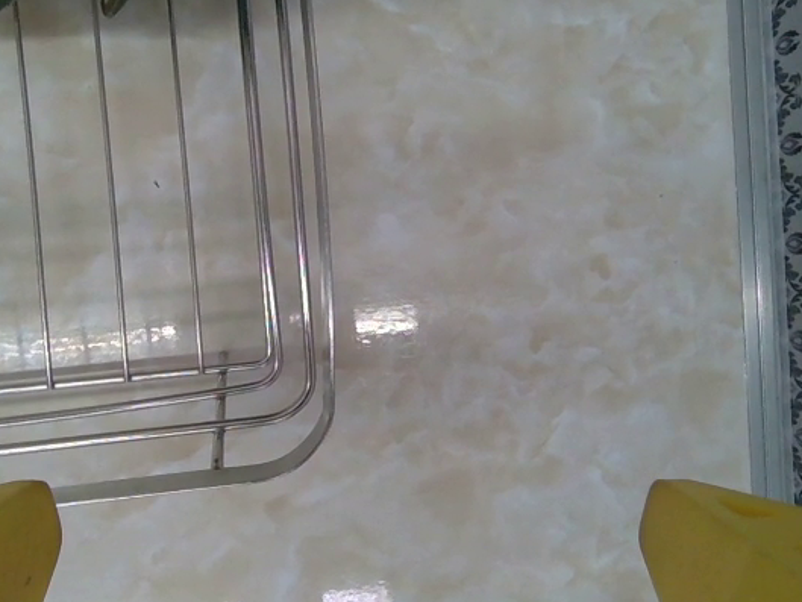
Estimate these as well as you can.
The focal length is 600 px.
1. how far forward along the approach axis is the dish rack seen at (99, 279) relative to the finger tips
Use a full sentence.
The forward offset of the dish rack seen at (99, 279) from the gripper's fingertips along the gripper's axis is 0.168 m.
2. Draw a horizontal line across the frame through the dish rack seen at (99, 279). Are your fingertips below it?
Yes.
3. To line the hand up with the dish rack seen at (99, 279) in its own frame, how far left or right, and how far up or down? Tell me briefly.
The gripper should go 0.109 m left and 0.039 m down.
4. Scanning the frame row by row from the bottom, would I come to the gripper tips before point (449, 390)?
Yes.
